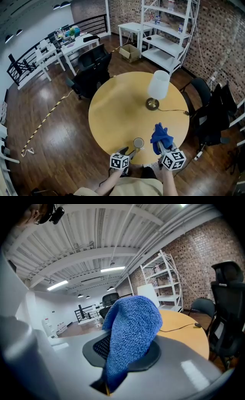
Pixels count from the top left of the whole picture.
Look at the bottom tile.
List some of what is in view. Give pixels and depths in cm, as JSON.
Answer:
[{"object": "blue cloth", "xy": [132, 326], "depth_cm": 6.9}]

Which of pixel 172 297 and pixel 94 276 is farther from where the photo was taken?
pixel 94 276

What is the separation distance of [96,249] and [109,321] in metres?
2.440

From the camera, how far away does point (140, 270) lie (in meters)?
2.799

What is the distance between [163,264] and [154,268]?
0.449 meters

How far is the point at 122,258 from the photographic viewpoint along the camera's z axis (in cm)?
253.3

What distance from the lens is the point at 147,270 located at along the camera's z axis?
2.422 m

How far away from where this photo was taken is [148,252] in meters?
1.935

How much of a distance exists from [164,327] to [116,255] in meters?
2.490

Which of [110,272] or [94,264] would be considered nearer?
[94,264]

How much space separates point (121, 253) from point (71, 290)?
4.473 m

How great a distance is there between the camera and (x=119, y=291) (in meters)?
4.961

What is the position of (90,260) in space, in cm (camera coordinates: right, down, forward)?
(-140.4, -174.1, 202.1)

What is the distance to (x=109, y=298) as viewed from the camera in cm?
89.2

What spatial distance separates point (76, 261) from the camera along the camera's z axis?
1.371 m

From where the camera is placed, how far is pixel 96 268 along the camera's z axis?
2.800 metres

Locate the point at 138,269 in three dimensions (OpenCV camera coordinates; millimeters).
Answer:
(854, -1721, 2940)

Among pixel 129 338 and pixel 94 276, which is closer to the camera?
pixel 129 338
